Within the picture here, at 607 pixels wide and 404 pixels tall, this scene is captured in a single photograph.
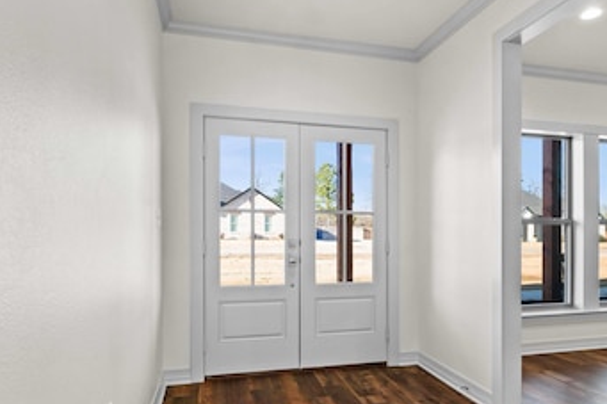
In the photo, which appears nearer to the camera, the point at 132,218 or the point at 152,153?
the point at 132,218

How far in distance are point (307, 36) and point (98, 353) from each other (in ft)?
9.75

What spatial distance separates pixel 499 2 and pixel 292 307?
272 cm

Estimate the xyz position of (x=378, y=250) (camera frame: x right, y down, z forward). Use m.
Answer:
(0.68, 0.43, 3.87)

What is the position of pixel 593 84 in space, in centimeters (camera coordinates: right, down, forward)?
(297, -119, 439)

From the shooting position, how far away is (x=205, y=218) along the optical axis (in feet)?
11.8

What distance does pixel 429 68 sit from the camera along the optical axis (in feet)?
12.3

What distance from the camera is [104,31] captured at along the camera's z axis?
1.59 metres

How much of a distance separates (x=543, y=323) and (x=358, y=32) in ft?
10.7

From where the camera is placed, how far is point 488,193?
2890 mm

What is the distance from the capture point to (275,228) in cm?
370

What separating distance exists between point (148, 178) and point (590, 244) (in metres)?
4.26

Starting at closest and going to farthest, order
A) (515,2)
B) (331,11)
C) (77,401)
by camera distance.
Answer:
(77,401), (515,2), (331,11)

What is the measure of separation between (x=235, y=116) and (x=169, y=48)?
72cm

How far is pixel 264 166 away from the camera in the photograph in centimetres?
369

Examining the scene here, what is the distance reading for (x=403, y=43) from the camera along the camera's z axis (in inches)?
149

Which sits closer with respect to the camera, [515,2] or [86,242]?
[86,242]

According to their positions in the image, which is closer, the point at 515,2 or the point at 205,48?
the point at 515,2

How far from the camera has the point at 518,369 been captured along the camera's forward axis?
273 centimetres

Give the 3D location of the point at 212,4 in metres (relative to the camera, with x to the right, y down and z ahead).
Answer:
(-0.63, -1.40, 3.22)

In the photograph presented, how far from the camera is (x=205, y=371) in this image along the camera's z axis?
139 inches

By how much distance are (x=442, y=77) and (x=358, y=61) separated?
75 centimetres

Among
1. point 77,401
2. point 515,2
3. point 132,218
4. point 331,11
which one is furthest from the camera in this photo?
point 331,11
